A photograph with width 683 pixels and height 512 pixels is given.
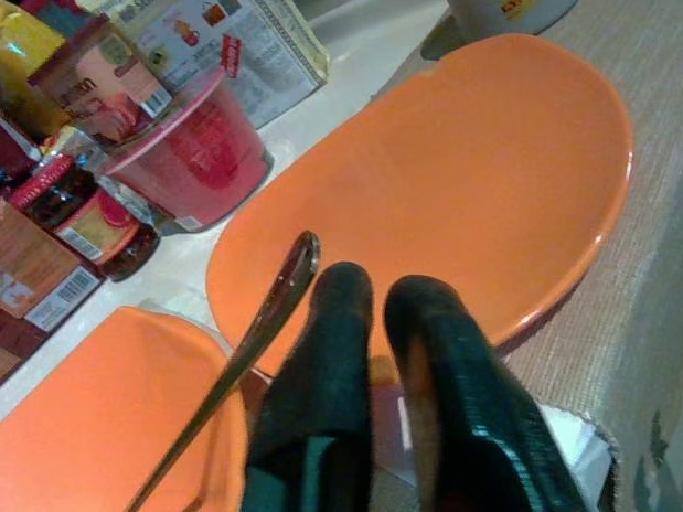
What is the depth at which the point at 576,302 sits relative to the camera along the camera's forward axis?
0.491 ft

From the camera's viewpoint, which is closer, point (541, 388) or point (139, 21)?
point (541, 388)

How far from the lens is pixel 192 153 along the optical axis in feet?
1.135

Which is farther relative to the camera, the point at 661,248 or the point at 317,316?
the point at 661,248

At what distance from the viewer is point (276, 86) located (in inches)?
18.30

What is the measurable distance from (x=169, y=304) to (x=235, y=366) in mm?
229

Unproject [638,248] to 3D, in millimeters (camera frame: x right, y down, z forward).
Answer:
(102, -2, 152)

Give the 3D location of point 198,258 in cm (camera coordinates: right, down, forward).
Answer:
(-11.7, 0.2, 36.6)

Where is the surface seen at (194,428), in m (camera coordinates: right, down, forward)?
(-0.046, 0.054, 0.139)

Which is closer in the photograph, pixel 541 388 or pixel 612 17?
pixel 541 388

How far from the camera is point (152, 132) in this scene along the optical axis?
0.341 m

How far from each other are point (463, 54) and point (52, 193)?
13.17 inches

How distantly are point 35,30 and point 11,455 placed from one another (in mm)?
371

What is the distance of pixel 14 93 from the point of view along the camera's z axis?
414 millimetres

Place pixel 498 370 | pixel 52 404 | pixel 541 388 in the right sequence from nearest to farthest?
pixel 498 370 < pixel 541 388 < pixel 52 404

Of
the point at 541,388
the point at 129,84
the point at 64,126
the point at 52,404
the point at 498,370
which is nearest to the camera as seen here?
the point at 498,370

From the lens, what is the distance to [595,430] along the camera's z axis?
0.132 meters

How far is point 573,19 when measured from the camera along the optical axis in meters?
0.272

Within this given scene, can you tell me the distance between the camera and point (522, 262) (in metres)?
0.159

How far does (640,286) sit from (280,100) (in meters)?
0.408

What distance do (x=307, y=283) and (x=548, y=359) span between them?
0.088 m

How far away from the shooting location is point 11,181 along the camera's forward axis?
39.2 cm

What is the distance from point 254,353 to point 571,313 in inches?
4.09
